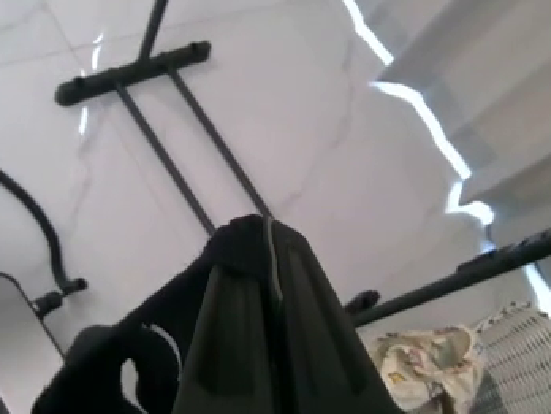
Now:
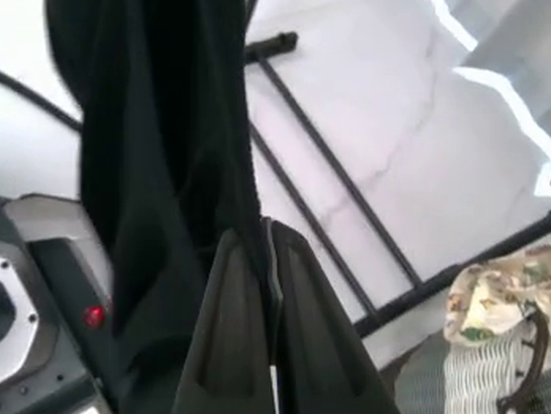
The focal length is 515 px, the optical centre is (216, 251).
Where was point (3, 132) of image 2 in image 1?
out of view
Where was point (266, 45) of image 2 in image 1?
[176, 55]
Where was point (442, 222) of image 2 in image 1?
[356, 246]
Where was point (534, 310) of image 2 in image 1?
[441, 391]
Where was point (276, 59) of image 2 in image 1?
[187, 70]
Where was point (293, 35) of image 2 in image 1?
[206, 45]
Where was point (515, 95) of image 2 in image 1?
[429, 111]
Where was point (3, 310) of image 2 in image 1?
out of view
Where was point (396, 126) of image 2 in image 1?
[312, 143]
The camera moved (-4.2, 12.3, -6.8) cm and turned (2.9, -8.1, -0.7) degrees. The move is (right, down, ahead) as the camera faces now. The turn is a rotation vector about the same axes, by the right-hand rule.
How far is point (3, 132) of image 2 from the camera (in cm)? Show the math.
Same point in image 1: out of view, so can't triangulate
Estimated depth ≈ 107.3 cm
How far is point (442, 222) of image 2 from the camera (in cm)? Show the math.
Same point in image 1: (356, 246)
Lens distortion: small
Without the rotation = (356, 246) rotated by (-2.9, 8.1, 0.7) degrees = (438, 275)
Parallax in y = 275 − 222 = 53 px
Pixels from centre = 275 − 251 = 24 px
Depth = (focal length × move down − pixels from centre × move ahead) / parallax = (515 × 12.3 − 24 × (-6.8)) / 53 = (6334.5 − (-163.2)) / 53 = 6497.7 / 53 = 122.6 cm
